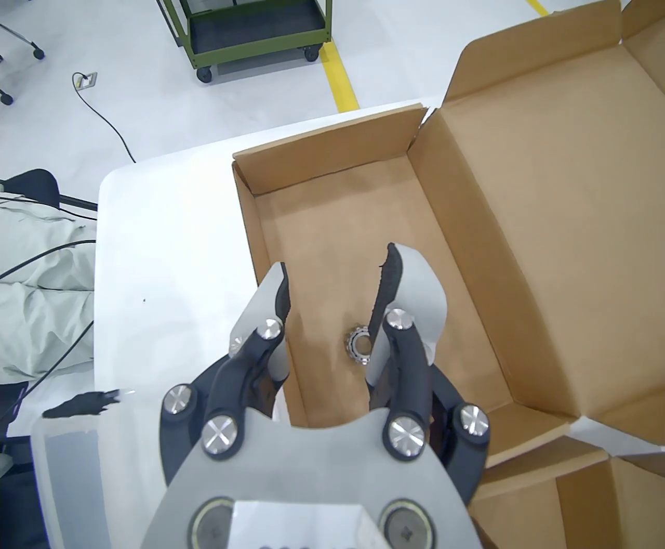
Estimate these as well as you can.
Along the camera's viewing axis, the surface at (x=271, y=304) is 98 mm out.
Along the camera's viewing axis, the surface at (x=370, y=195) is 290 mm out.
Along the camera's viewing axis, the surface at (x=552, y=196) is 202 mm out.
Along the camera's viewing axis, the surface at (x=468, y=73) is 220 mm out.
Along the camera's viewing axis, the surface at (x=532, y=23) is 188 mm out.
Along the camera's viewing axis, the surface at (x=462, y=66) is 215 mm out.
